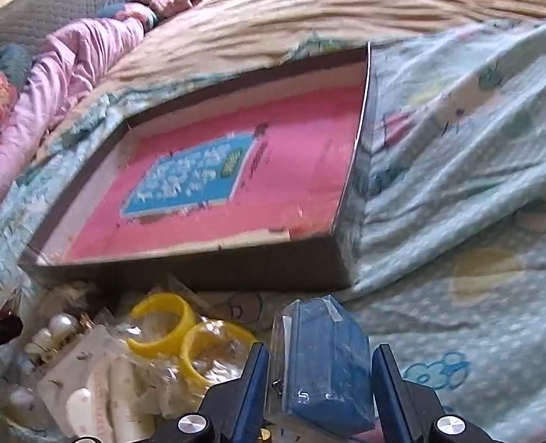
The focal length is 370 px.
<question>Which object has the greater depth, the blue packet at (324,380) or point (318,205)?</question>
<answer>Point (318,205).</answer>
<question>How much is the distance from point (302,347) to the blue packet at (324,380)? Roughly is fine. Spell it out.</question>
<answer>Fifteen millimetres.</answer>
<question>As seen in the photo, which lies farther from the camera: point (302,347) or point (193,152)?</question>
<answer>Point (193,152).</answer>
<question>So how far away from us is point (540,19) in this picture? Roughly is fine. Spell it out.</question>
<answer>Three hundred three millimetres.</answer>
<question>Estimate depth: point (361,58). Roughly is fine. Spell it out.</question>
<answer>Two hundred ninety-eight millimetres.</answer>
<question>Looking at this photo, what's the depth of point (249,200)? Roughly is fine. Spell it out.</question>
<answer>Two hundred fifty millimetres.</answer>
